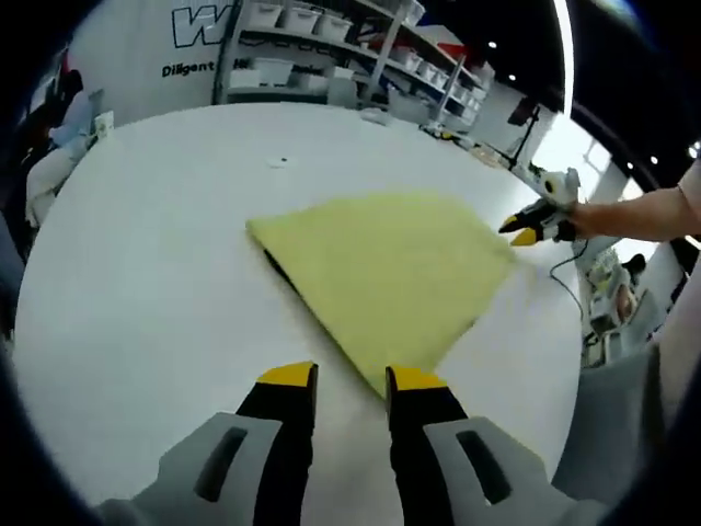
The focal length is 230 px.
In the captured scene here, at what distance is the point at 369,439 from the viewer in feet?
0.393

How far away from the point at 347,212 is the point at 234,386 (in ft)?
0.751

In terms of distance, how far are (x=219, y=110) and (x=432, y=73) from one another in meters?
3.122

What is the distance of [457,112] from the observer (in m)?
3.650

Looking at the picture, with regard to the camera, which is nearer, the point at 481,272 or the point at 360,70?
the point at 481,272

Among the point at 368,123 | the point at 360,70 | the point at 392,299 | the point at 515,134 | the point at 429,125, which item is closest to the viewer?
the point at 392,299

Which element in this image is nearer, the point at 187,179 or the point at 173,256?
the point at 173,256

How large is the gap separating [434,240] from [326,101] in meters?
2.116

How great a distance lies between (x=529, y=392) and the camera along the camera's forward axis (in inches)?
6.69

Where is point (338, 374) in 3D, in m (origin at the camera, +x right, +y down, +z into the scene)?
(-0.011, 0.078, 0.149)

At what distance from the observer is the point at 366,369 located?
151 mm

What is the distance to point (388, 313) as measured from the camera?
195 millimetres

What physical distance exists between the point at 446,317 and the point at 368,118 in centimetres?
90.6

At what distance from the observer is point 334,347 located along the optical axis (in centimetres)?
16.3

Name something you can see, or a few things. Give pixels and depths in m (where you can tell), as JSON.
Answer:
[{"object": "pale yellow garment", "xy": [383, 274], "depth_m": 0.227}, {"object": "round white table", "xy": [142, 274]}]

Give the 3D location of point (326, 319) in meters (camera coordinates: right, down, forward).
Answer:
(-0.021, 0.044, 0.173)

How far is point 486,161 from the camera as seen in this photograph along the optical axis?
1133 millimetres

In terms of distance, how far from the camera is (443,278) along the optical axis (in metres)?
0.251
